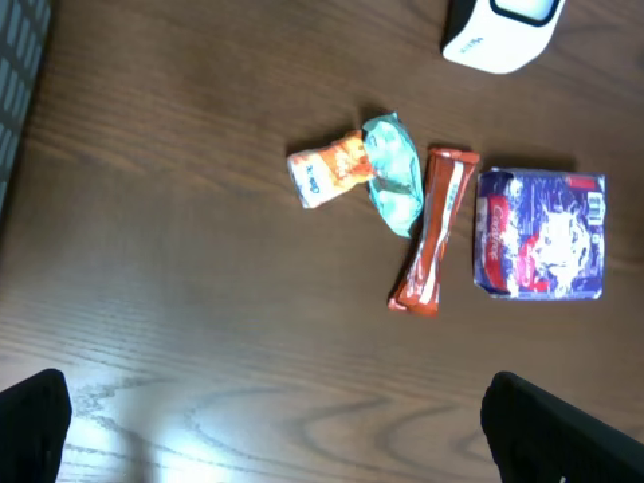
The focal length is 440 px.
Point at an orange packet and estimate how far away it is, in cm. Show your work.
Location: (450, 161)
Opposite edges: (412, 310), (455, 150)
Apparent size = sqrt((455 - 412)**2 + (310 - 150)**2) = 166 px
Real size ~ 17.2 cm
Depth = focal length * real size / apparent size = 440 * 17.2 / 166 = 45.6 cm
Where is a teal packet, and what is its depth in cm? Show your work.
Location: (396, 181)
Opposite edges: (388, 115), (400, 235)
Apparent size = sqrt((400 - 388)**2 + (235 - 115)**2) = 121 px
Real size ~ 11.4 cm
Depth = focal length * real size / apparent size = 440 * 11.4 / 121 = 41.5 cm
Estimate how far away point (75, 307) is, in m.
0.391
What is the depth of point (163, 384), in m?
0.410
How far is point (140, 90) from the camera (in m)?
0.398
